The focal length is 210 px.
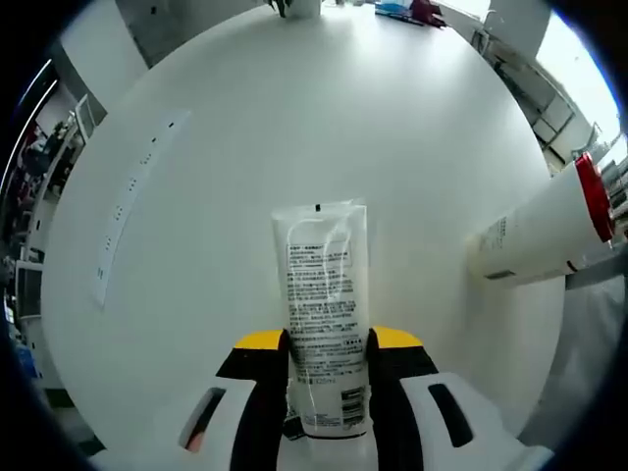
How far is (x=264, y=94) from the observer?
21.2 cm

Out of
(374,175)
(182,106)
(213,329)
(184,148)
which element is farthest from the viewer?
(182,106)

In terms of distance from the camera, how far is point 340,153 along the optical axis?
174 mm

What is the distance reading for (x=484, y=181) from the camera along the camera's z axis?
161mm

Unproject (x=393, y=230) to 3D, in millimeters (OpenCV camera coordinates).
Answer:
(57, -4, 150)

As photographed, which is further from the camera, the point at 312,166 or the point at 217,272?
the point at 312,166

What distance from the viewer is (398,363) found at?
0.068 m

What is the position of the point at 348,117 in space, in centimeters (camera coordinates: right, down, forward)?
(3.1, -12.2, 18.9)

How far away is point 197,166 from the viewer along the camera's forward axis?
181mm

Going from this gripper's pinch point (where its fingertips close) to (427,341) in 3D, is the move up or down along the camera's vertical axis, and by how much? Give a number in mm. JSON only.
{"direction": "down", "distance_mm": 27}

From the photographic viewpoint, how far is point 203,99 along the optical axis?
0.740 feet

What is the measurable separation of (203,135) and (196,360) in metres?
0.231

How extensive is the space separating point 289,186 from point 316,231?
82mm

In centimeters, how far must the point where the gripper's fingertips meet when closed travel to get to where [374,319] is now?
4.2

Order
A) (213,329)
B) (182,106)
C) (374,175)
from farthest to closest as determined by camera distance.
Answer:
(182,106), (374,175), (213,329)

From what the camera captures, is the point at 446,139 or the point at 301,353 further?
the point at 446,139

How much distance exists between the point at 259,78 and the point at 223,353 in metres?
0.331

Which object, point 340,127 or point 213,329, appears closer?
point 213,329

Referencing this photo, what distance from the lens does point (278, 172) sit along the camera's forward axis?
0.171 metres

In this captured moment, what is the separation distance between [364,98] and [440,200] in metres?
0.145

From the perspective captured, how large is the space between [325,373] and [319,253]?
6.8 centimetres

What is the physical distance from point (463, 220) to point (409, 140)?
3.64 inches

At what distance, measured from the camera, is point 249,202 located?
0.536 feet

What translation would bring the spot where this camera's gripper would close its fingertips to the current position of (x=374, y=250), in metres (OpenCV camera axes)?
(0.043, -0.040, 0.022)

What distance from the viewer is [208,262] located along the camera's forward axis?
5.89 inches

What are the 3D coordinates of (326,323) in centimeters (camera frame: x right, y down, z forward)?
(0.4, 4.2, 9.5)

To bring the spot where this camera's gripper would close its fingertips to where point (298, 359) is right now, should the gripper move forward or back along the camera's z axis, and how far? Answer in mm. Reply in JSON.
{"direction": "back", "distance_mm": 27}
